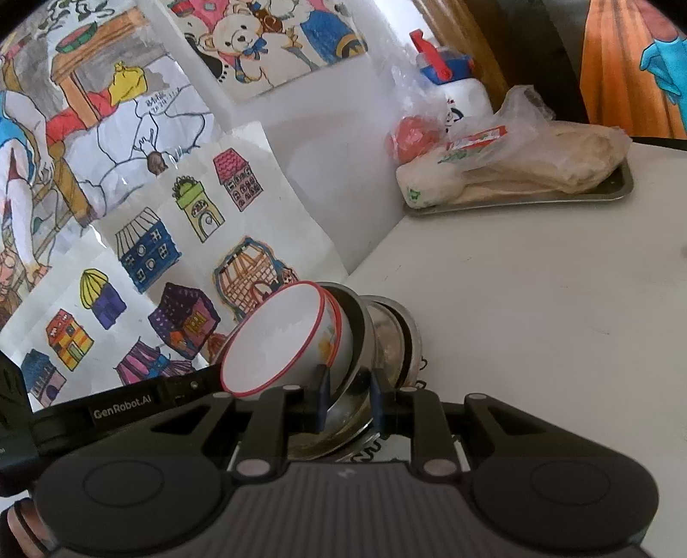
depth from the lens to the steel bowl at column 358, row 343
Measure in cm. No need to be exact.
16
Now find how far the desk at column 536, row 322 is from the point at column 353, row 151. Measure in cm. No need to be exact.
31
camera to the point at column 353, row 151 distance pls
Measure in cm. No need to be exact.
38
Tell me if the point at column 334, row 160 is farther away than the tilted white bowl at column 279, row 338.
Yep.
